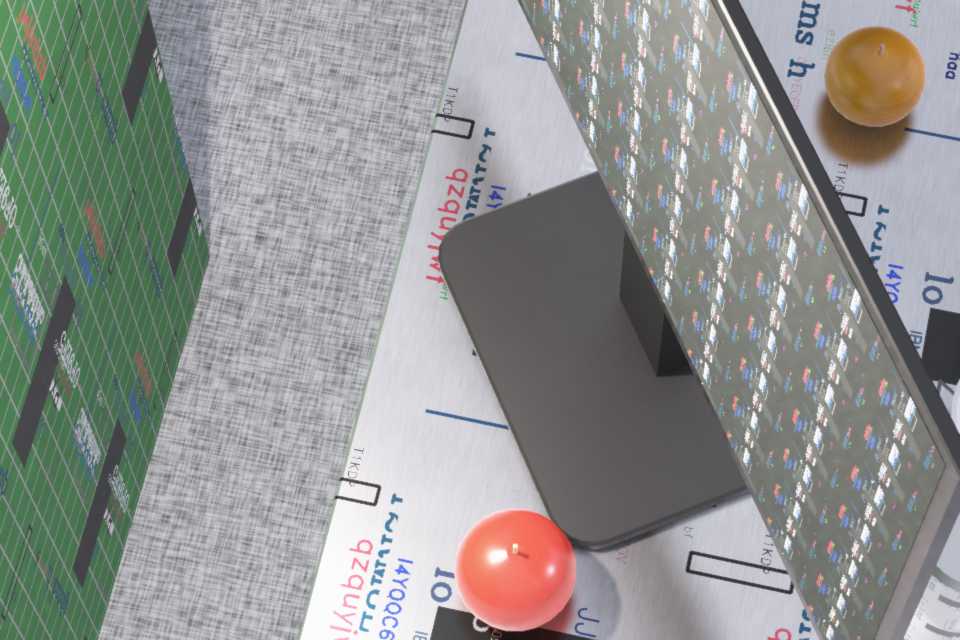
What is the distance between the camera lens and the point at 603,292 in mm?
1612

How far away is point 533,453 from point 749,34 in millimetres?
497

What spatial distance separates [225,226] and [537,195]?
91.7 centimetres

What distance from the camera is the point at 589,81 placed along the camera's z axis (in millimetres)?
1424

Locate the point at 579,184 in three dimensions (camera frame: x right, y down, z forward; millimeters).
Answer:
(60, -81, 1640)

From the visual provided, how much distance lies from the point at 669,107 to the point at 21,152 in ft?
2.212

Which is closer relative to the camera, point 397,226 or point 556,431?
point 556,431

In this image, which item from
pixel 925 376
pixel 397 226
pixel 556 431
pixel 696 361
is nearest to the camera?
pixel 925 376

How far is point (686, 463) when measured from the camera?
1.569 metres

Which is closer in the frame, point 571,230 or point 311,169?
point 571,230

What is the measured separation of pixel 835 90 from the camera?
64.30 inches

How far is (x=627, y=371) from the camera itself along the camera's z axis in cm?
159.2

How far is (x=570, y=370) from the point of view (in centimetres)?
159.2

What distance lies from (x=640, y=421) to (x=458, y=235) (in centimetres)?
15.9

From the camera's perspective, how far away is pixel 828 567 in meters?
1.304

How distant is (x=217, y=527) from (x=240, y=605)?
75 mm

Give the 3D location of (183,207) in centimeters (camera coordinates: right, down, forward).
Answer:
(-25.5, -9.7, 235.0)

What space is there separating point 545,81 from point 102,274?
557mm

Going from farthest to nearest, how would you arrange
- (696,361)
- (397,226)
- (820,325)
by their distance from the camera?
(397,226)
(696,361)
(820,325)

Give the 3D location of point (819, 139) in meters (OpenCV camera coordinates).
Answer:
(0.206, -0.110, 1.661)

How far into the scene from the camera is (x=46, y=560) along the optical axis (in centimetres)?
211.9

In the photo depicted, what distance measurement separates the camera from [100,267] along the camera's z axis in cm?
210.1

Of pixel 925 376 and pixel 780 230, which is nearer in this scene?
pixel 925 376
